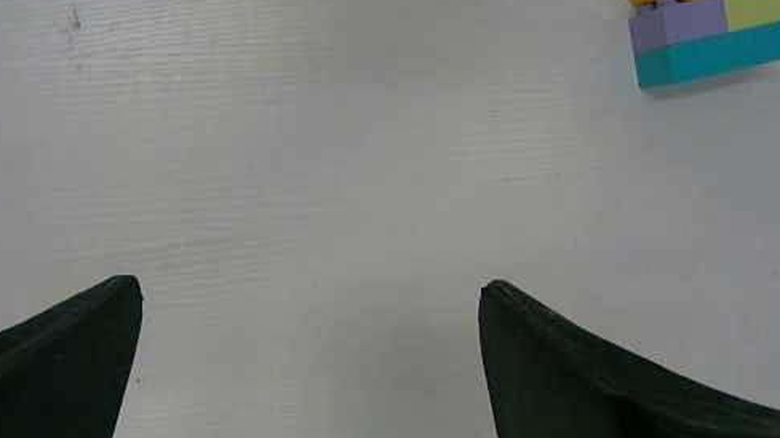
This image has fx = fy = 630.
A stop to keep the cyan lego seen at (729, 51) from being shoved away by the gripper should go on which side of the cyan lego seen at (729, 51), left or right, in the camera's view?
A) left
B) right
B
From the camera's view, is it false that the cyan lego seen at (729, 51) is to the right of the gripper?
A) yes
B) no
B
